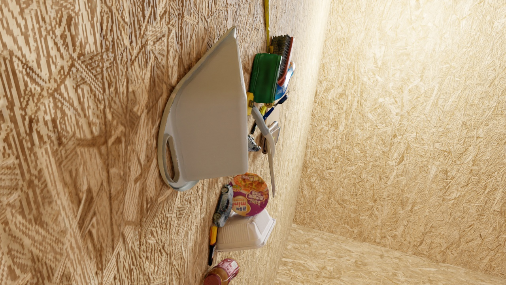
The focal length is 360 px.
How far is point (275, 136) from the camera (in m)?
1.218
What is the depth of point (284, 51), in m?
1.028
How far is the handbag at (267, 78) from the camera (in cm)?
96.4
